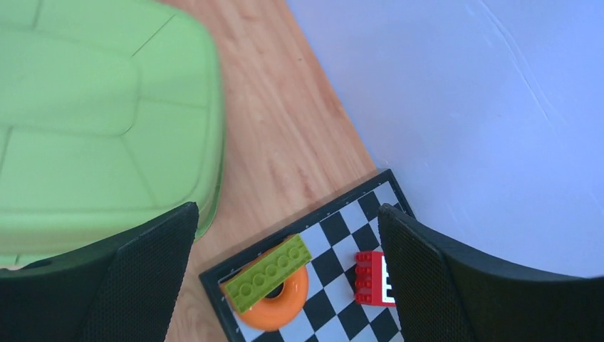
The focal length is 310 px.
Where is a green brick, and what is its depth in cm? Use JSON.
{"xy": [252, 284], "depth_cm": 30.7}
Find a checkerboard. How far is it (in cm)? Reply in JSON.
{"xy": [336, 229], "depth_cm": 40.3}
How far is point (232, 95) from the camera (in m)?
0.41
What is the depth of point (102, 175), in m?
0.25
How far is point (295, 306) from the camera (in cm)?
33.3
